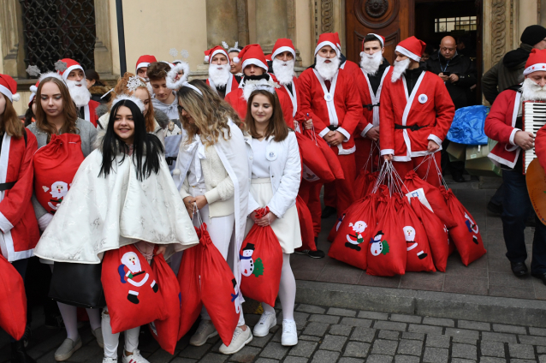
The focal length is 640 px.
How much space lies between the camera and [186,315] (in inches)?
160

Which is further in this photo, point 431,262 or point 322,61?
point 322,61

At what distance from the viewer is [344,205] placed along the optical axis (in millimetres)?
6247

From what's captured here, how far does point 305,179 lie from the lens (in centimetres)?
575

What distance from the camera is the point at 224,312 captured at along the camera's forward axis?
4.02 m

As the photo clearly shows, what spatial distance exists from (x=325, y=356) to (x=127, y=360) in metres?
1.24

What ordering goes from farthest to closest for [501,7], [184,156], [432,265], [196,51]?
[196,51]
[501,7]
[432,265]
[184,156]

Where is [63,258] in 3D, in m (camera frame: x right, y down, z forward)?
(-1.21, 0.45, 3.69)

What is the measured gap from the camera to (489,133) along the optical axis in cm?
506

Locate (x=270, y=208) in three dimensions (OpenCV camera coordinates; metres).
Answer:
(-0.02, 0.18, 4.30)

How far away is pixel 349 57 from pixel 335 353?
5672 millimetres

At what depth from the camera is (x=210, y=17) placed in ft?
28.8

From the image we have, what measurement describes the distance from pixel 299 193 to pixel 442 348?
2095 millimetres

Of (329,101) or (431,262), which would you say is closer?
(431,262)

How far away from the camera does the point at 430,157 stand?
5679mm

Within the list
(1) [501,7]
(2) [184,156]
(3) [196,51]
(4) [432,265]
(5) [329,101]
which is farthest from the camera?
(3) [196,51]

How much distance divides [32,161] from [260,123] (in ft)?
5.08

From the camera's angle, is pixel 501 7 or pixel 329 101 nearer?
pixel 329 101

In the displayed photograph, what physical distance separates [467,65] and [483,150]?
72.2 inches

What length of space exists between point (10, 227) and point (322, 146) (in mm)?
2860

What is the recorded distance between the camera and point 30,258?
179 inches

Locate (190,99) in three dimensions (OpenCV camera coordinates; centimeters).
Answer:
(-53, -53, 412)

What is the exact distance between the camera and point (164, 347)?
394cm
